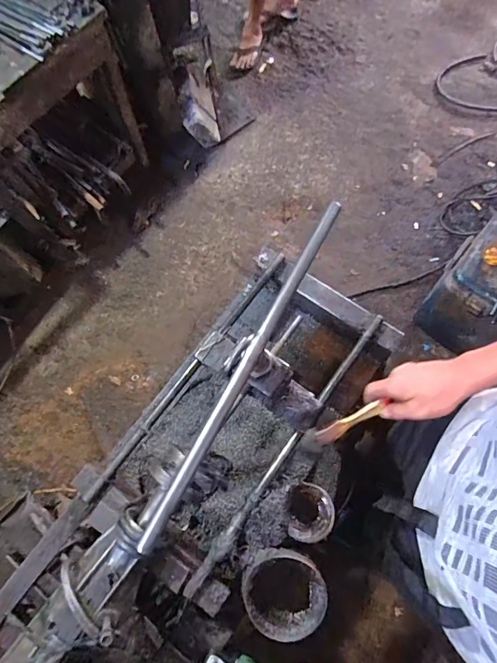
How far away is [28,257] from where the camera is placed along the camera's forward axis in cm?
137.9

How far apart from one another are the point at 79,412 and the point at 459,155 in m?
1.759

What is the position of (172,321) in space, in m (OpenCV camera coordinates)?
(-0.274, -0.036, 1.448)

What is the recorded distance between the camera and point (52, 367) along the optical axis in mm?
1424

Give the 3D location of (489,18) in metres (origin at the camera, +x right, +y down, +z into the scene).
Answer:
(1.089, -1.415, 1.809)

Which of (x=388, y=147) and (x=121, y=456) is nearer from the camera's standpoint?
(x=121, y=456)

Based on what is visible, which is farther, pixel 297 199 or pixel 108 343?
pixel 297 199

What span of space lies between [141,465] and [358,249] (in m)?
1.051

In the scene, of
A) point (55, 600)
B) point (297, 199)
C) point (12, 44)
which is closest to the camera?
point (55, 600)

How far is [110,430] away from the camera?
1.319 metres

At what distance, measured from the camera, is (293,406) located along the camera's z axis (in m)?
0.627

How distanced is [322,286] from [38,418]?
3.742 ft

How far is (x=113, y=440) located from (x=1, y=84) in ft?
3.428

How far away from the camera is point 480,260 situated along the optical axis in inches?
41.71

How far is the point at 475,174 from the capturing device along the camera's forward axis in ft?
5.163

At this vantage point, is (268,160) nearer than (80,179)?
No

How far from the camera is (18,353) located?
1438mm

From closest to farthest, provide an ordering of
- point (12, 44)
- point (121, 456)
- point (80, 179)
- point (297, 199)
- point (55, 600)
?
point (55, 600) < point (121, 456) < point (12, 44) < point (80, 179) < point (297, 199)

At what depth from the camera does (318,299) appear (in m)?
0.708

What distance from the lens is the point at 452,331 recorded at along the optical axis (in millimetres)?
1263

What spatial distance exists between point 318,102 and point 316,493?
1.700 metres

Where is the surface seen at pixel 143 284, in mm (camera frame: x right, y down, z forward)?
(-399, -179, 1521)

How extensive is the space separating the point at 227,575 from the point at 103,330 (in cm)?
103.7
